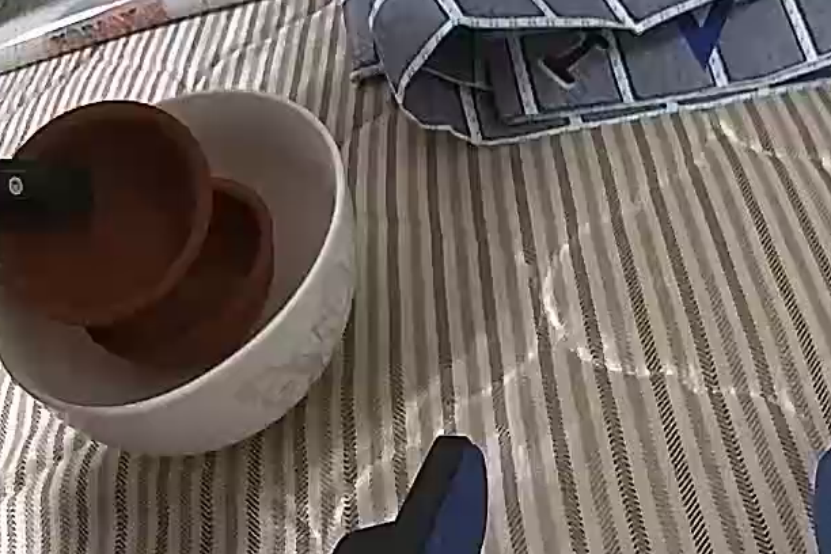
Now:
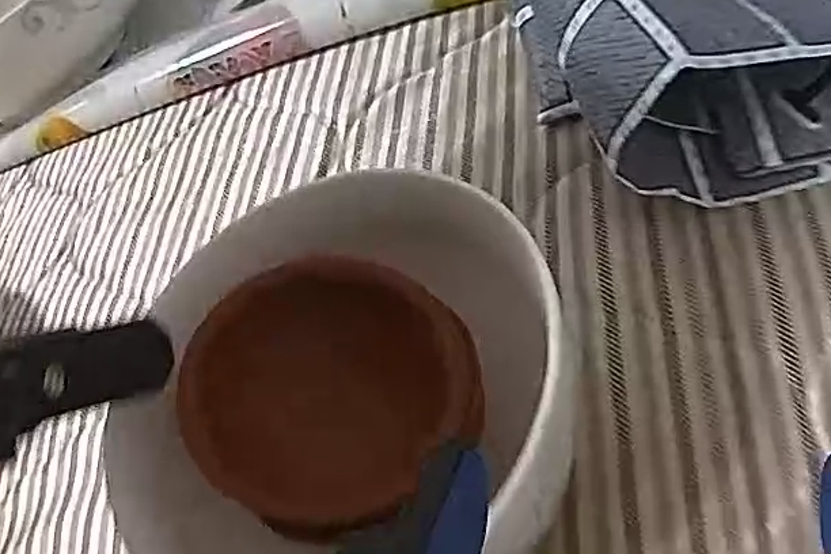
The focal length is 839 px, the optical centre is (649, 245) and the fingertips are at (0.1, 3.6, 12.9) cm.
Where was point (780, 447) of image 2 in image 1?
[516, 321]
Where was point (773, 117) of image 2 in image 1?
[534, 77]
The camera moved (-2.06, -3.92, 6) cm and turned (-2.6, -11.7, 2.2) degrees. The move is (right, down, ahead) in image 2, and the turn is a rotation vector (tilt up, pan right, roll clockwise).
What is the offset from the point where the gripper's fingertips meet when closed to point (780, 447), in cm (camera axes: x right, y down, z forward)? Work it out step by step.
Same point in image 1: (516, 321)
Lens distortion: small
Corrected for the turn = (516, 321) rotated by (2.6, 11.7, -2.2) degrees = (691, 284)
Disparity in y = 284 - 447 = -163 px
Pixels from centre = 284 - 245 = 39 px
Depth = (focal length * move down - pixels from centre * move ahead) / disparity = (839 * (-3.92) - 39 * 6) / (-163) = (-3288.88 - 234) / (-163) = -3522.88 / (-163) = 21.6 cm
Right of the camera: about 3.5 cm
Down from the camera: about 5.3 cm
From the fingertips = (right, down, depth) - fingertips = (3.5, 5.3, 21.6) - (0.1, 3.6, 12.9) = (3.4, 1.7, 8.7) cm
Would closing now pinch that exact spot? no
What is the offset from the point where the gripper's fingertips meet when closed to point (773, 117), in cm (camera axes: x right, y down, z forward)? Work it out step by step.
Same point in image 1: (534, 77)
Lens distortion: small
Corrected for the turn = (534, 77) rotated by (2.6, 11.7, -2.2) degrees = (699, 40)
Disparity in y = 40 - 117 = -77 px
Pixels from centre = 40 - 245 = -205 px
Depth = (focal length * move down - pixels from centre * move ahead) / disparity = (839 * (-3.92) - (-205) * 6) / (-77) = (-3288.88 - (-1230)) / (-77) = -2058.88 / (-77) = 26.7 cm
Right of the camera = (x - centre x) * depth / focal length = (773 - 649) * 26.7 / 839 = 3.9 cm
Down from the camera = (y - centre y) * depth / focal length = (117 - 245) * 26.7 / 839 = -4.1 cm
From the fingertips = (right, down, depth) - fingertips = (3.9, -4.1, 26.7) - (0.1, 3.6, 12.9) = (3.8, -7.7, 13.8) cm
Would closing now pinch that exact spot? no
